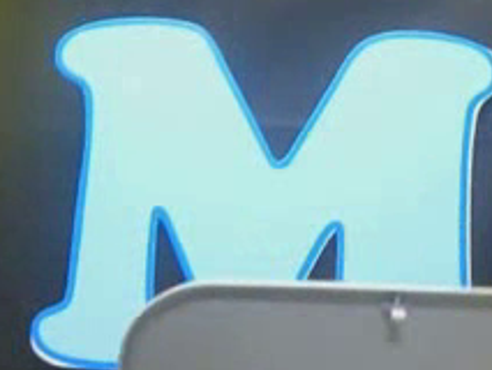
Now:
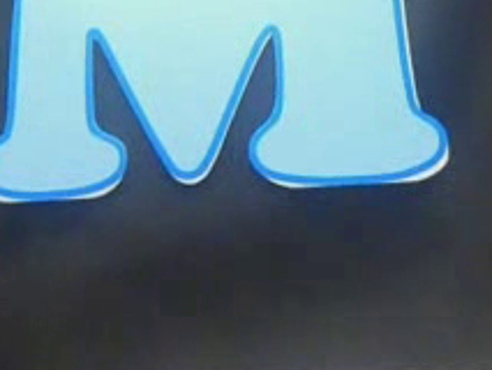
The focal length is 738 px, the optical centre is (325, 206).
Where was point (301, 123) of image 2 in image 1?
hidden
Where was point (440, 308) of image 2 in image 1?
out of view
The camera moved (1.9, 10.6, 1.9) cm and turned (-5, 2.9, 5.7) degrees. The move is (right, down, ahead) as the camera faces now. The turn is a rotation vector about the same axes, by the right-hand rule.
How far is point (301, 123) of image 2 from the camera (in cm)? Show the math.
In image 1: hidden, so can't triangulate
Depth: about 52.2 cm
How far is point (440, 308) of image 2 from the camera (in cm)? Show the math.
In image 1: out of view, so can't triangulate
Depth: about 53.7 cm
